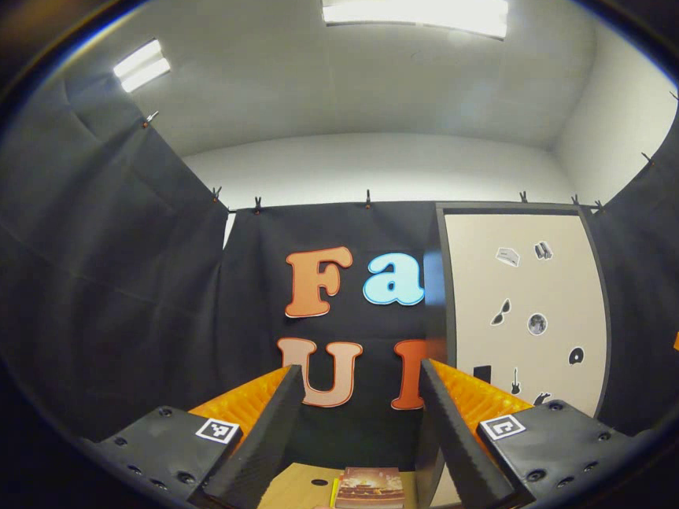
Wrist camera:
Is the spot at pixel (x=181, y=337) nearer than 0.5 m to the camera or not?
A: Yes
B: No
B

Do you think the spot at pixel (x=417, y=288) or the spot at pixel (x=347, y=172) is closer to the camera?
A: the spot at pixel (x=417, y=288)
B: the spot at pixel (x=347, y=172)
A

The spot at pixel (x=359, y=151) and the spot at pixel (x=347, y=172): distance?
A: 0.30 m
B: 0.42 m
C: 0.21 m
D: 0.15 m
A

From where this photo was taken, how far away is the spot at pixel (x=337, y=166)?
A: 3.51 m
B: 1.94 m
B

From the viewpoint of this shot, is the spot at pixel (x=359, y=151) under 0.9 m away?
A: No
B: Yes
A

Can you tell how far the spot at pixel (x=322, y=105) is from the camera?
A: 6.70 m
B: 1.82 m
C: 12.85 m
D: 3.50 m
B

